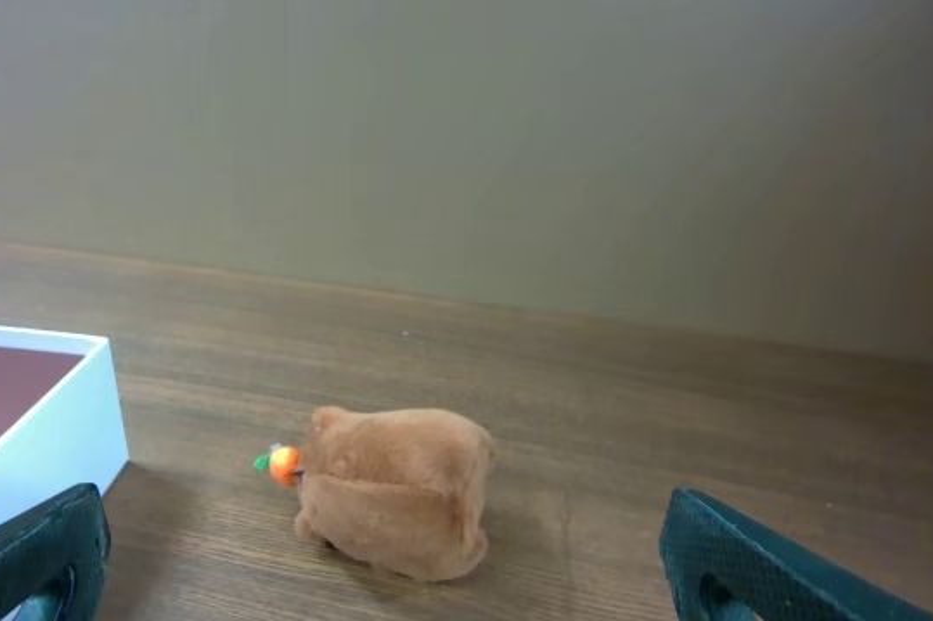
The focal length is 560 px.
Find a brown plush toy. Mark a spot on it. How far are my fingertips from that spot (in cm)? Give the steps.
Where the fingertips would meet: pixel (388, 514), depth ≈ 9.5 cm
Brown plush toy: pixel (395, 488), depth ≈ 25.6 cm
Ahead = object depth - fingertip depth = 25.6 - 9.5 = 16.1 cm
Right of the fingertips ≈ 0.3 cm
Down from the fingertips ≈ 4.8 cm
Distance = √(ahead² + right² + down²) = √(16.1² + 0.3² + 4.8²) = 16.8 cm
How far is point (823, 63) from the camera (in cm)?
48.9
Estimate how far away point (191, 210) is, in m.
0.639
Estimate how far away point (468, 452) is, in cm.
27.4
